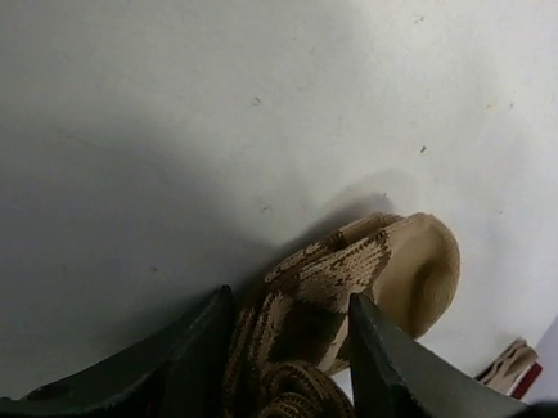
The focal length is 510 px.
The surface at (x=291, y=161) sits 6 in from the camera.
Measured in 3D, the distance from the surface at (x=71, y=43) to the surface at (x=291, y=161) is 3 in.
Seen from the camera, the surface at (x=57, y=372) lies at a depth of 5 in.
